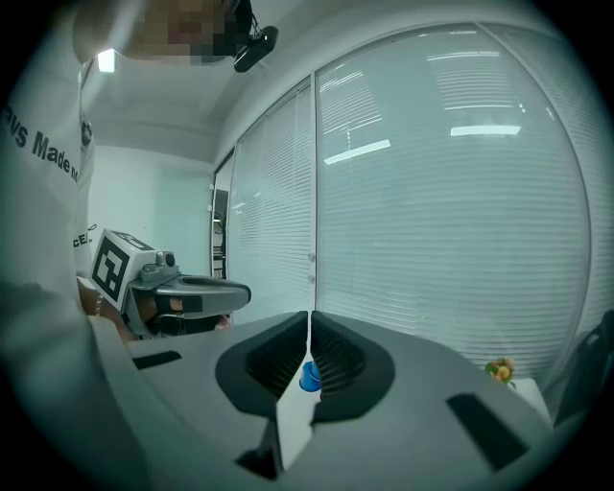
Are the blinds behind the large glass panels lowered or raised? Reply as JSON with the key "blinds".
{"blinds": "lowered"}
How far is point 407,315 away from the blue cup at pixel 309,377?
14.2 in
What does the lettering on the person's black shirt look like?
The shirt is actually white, with dark printed lettering on it.
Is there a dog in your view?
No, there isn't.
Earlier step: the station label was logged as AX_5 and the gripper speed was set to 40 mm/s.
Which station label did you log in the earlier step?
AX_5
